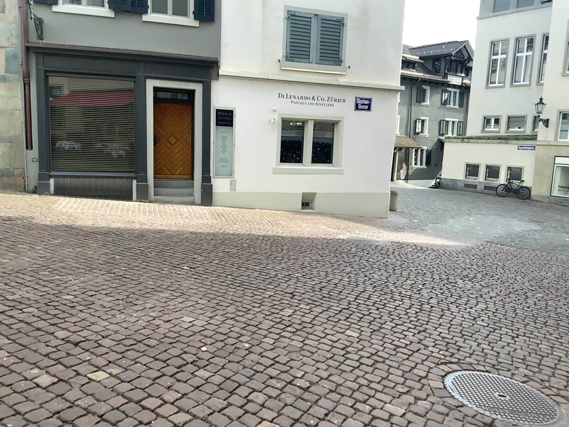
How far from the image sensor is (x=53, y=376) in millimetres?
2627

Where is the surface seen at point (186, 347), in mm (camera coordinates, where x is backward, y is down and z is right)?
(-3230, 908, -635)

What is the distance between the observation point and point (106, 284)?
4383 mm

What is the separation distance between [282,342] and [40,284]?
2.23 metres

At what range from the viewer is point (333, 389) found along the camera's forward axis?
292 centimetres

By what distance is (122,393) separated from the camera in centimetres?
255

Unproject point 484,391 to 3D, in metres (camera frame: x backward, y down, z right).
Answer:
(-3.20, 1.20, 1.38)

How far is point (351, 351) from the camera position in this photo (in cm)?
355

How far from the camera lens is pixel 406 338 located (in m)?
3.98

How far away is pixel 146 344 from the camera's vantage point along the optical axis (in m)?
3.18

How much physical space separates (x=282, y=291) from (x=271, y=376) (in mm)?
1957

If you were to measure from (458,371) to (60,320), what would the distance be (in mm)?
2902

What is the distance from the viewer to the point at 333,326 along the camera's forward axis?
403 centimetres

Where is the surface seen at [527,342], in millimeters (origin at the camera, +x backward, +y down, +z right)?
(-4207, 1143, 2192)

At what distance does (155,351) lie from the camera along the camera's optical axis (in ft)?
10.2
